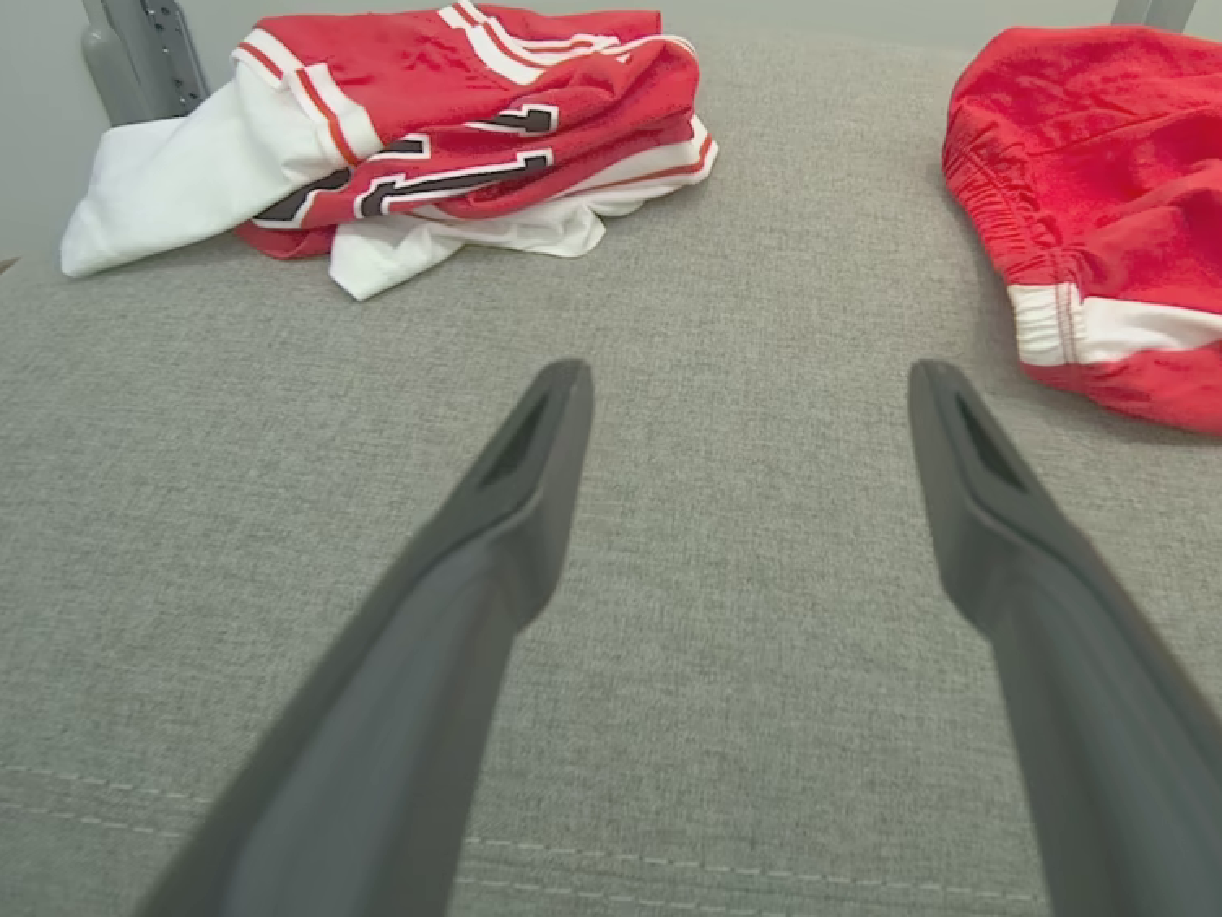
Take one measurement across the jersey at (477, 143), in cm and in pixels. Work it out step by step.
Real size ≈ 22.3 cm
Endpoints: (92, 179), (704, 123)
Apparent size = √((704 − 92)² + (179 − 123)²) = 615 px
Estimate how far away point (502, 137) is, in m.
0.26
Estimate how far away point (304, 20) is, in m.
0.34
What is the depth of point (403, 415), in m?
0.23
